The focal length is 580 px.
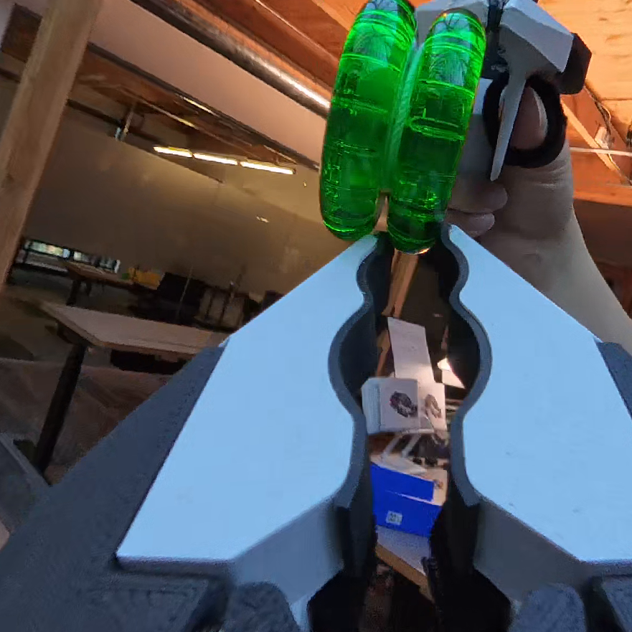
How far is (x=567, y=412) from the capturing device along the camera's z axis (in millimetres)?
78

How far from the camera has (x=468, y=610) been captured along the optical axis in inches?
16.86

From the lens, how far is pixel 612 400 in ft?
0.26

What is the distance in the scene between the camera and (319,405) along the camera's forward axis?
0.09 m

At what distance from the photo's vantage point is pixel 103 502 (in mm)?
78

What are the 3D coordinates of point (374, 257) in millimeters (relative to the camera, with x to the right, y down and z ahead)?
(13, -12, 119)

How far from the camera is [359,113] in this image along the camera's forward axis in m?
0.11

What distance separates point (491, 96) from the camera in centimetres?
21.5

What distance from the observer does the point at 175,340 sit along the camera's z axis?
3308mm

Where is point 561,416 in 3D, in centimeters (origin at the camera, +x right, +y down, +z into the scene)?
(3.5, 1.4, 7.7)

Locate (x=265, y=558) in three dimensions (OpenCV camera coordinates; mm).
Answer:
(-5, 27, 69)

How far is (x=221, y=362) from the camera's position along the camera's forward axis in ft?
0.32
